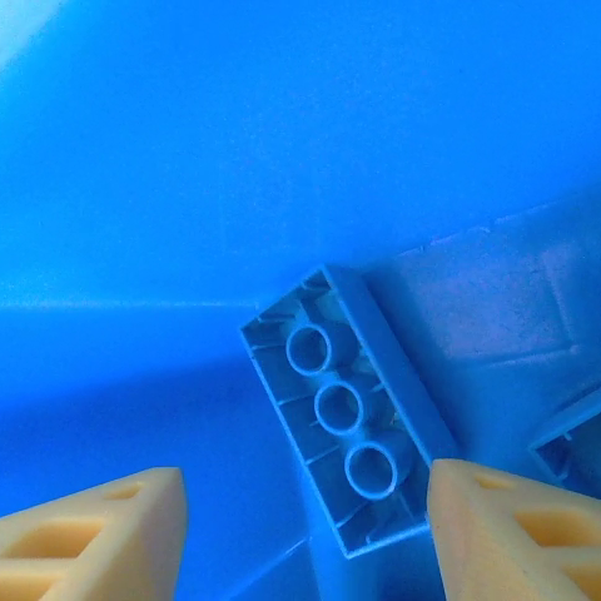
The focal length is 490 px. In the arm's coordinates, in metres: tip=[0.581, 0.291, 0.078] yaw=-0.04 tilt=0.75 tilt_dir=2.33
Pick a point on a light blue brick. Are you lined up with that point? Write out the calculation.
Light blue brick: pixel (343, 420)
Spot straight below the gripper: (391, 443)
Error right in the image ≈ -0.012 m
Error up in the image ≈ 0.006 m
Image right, in the arm's axes = (cos(yaw), sin(yaw)) = (cos(-0.04), sin(-0.04)) = (0.999, -0.040)
Image up, in the arm's axes = (-sin(yaw), cos(yaw)) = (0.040, 0.999)
Move = error right × image right + error up × image up = -0.012 × (0.999, -0.040) + 0.006 × (0.040, 0.999) = (-0.012, 0.006) m
Target = tip + move = (0.581, 0.291) + (-0.012, 0.006) = (0.569, 0.297) m
Length of the move = √((-0.012)² + 0.006²) = 0.013 m
Lined up (within 0.02 m)? 0.013 < 0.02, so yes
